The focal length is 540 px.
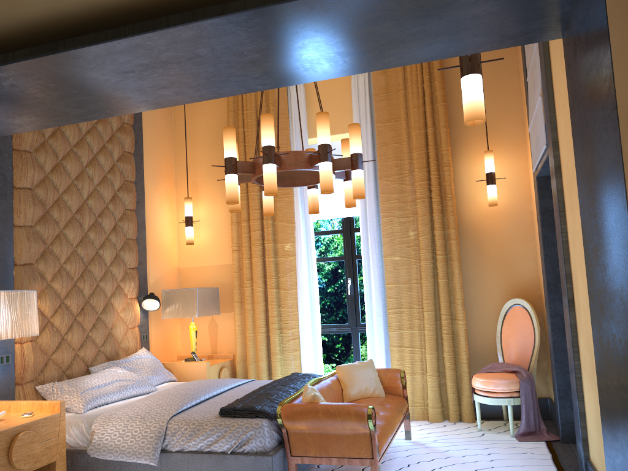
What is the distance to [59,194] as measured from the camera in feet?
14.8

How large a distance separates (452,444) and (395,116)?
317cm

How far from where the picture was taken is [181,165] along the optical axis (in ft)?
21.1

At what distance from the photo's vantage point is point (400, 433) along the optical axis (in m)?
4.88

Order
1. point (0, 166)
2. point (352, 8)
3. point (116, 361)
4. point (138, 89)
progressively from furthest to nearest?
point (116, 361) → point (0, 166) → point (138, 89) → point (352, 8)

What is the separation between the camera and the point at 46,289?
14.1ft

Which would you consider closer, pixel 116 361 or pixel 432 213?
pixel 116 361

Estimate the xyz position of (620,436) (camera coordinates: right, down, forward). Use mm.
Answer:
(833, 514, 1476)

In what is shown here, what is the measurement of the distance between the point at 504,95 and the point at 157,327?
432cm

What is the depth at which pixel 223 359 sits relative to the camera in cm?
596

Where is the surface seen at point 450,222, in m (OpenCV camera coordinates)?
(1.33, -0.24, 5.30)

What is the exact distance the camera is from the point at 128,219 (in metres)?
5.35

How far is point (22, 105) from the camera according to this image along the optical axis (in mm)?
2156

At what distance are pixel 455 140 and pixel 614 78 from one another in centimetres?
440

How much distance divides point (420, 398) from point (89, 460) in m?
3.04

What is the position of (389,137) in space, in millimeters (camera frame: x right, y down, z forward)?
(776, -1126, 5573)

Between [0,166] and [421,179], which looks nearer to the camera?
[0,166]

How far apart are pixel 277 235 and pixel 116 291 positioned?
1728 mm

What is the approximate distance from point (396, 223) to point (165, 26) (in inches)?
162

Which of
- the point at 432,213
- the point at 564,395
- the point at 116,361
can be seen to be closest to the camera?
the point at 564,395

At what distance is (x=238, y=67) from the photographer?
1.91 m

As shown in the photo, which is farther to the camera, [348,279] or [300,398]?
[348,279]

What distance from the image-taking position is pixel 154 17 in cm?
172
